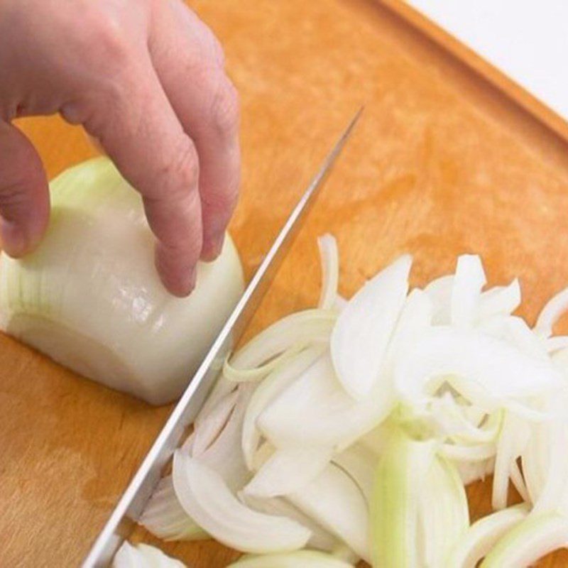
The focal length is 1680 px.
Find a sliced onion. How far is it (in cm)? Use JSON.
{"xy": [471, 368], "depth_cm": 61.5}
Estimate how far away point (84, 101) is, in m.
0.536
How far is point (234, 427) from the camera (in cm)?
62.4
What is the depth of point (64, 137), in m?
0.707
